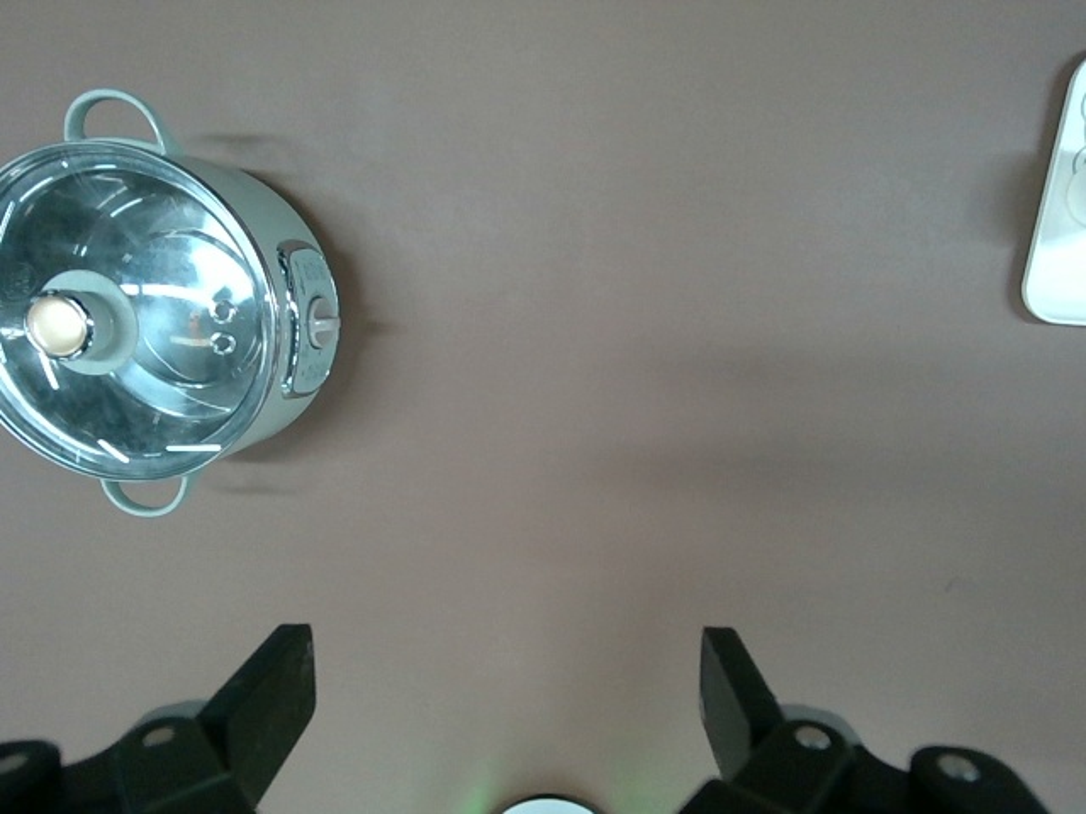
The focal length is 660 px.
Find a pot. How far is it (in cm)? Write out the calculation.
Position in the image: (172, 306)
Edges: (40, 454), (235, 169)
Apparent size = sqrt((235 - 40)^2 + (454 - 169)^2) = 345 px
Actual size: about 25.7 cm
Depth = focal length * actual size / apparent size = 660 * 25.7 / 345 = 49.2 cm
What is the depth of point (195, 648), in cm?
66.9
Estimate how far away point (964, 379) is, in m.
0.582
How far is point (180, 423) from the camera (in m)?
0.533
